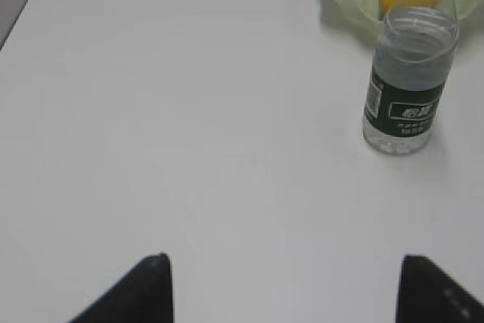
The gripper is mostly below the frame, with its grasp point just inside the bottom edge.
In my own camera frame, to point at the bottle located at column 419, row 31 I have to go up.
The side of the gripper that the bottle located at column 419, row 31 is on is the right.
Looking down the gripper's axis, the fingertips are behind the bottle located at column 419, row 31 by 268 millimeters.
